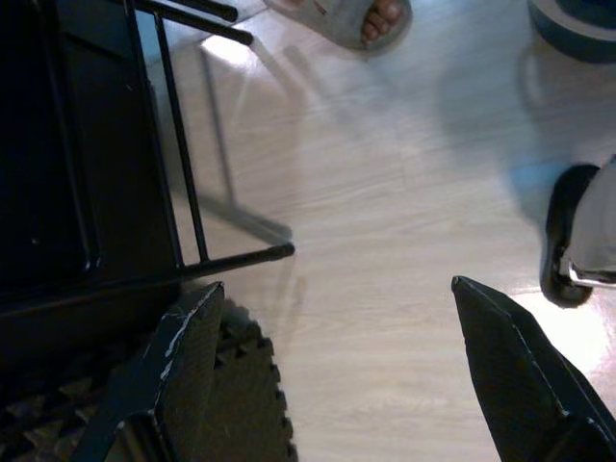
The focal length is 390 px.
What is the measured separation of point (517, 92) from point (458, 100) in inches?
2.96

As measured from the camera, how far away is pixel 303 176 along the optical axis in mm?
672

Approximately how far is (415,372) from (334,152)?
37.9cm

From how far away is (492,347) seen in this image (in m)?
0.088

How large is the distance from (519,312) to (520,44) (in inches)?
22.16

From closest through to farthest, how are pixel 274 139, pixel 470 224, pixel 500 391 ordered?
pixel 500 391 → pixel 470 224 → pixel 274 139

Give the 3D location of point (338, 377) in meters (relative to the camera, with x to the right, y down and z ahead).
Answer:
(0.053, 0.259, 0.683)

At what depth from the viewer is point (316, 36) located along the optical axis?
0.638 meters

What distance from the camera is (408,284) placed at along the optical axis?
61.1 centimetres

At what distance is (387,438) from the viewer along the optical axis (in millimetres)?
655

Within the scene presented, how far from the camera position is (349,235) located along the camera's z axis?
64.5cm

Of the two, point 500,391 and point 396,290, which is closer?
point 500,391

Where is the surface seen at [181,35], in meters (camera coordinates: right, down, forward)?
(-0.247, -0.379, 0.762)

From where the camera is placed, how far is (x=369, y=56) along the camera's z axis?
60.6 centimetres

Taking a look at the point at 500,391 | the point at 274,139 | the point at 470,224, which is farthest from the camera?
the point at 274,139

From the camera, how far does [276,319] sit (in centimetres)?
71.9

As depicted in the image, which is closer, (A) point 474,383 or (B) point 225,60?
(A) point 474,383

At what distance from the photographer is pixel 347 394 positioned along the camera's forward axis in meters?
0.679

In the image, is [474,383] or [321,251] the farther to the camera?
[321,251]

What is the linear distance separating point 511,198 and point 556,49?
19.8 centimetres

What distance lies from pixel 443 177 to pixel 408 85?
148 millimetres

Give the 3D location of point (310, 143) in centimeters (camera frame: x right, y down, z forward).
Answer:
(0.4, -14.4, 66.0)

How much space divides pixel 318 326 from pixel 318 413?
0.163 meters
